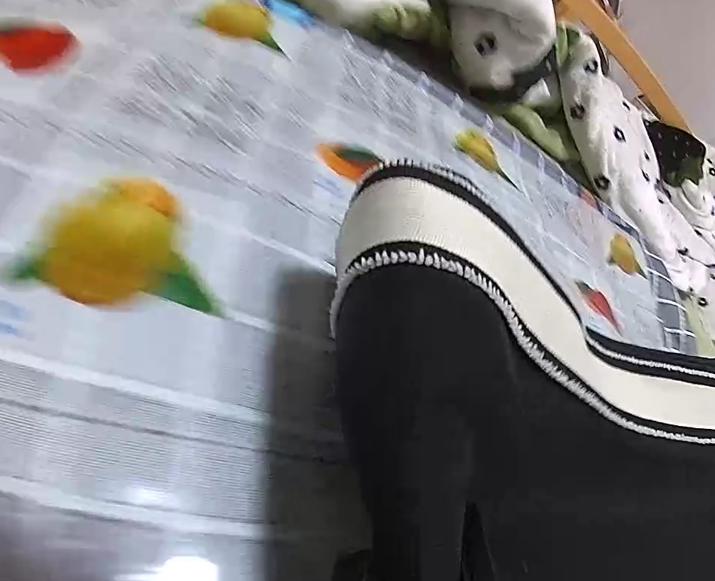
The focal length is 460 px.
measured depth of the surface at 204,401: 14 centimeters.
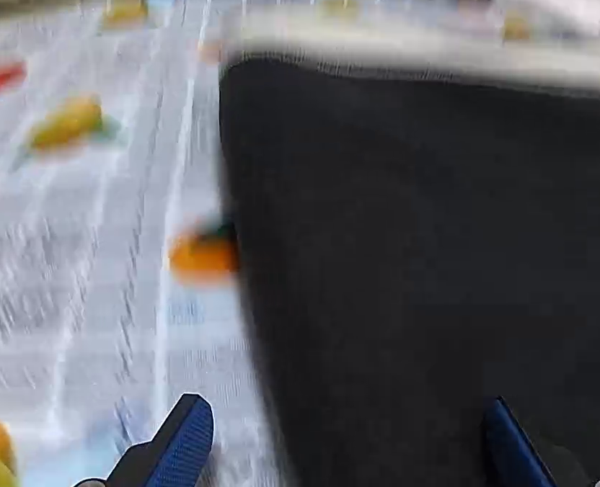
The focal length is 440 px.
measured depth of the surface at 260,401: 15 centimeters.
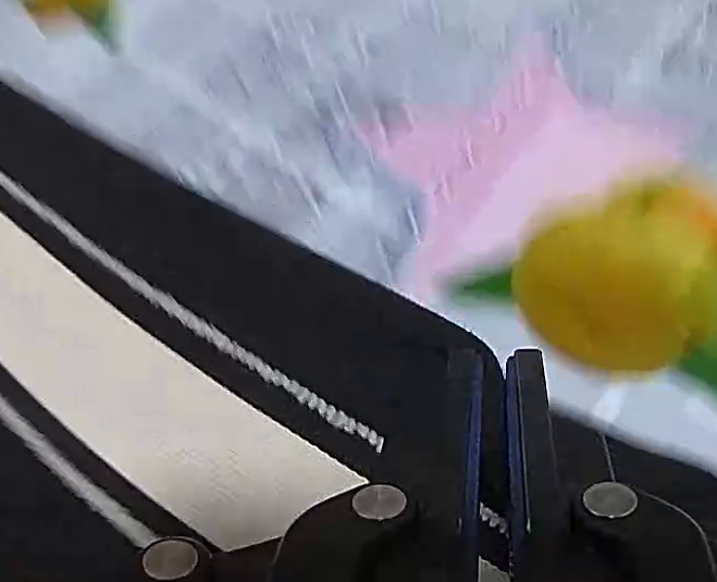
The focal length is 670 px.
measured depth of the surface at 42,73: 22 centimeters.
